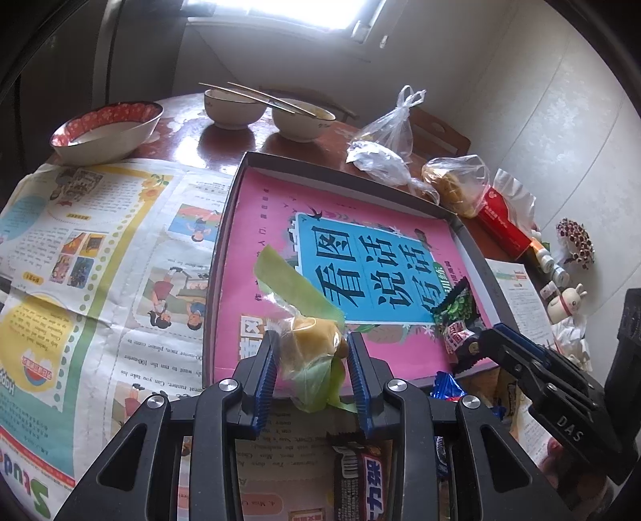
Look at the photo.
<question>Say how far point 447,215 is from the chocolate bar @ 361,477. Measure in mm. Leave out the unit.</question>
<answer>339</answer>
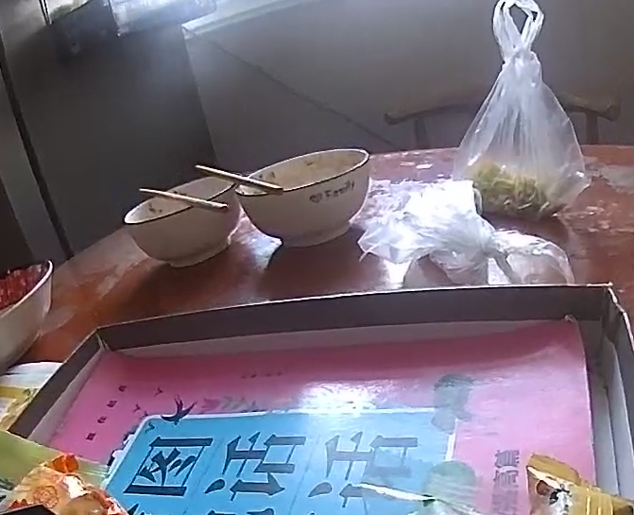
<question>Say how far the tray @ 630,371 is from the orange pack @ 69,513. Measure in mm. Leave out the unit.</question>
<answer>221</answer>
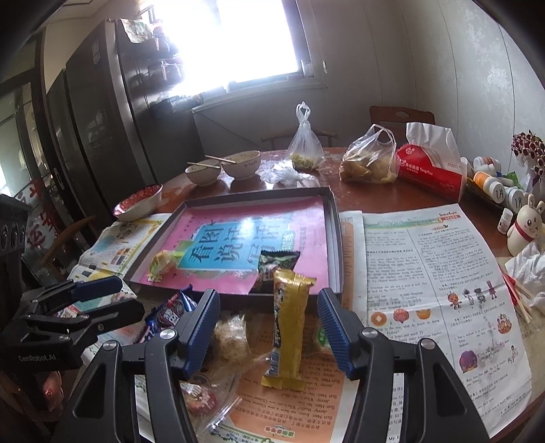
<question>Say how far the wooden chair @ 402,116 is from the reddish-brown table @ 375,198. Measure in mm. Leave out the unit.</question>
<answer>945</answer>
